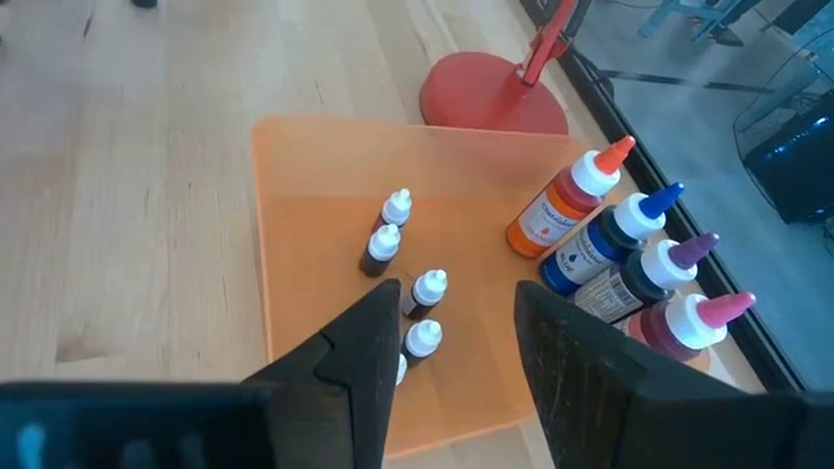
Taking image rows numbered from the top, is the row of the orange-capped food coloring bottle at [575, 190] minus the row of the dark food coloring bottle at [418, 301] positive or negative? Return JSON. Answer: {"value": "negative"}
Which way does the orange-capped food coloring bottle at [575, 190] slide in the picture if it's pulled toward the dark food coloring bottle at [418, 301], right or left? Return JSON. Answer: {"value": "left"}
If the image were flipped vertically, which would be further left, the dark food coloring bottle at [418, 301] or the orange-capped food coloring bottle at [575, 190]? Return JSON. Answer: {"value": "the dark food coloring bottle"}
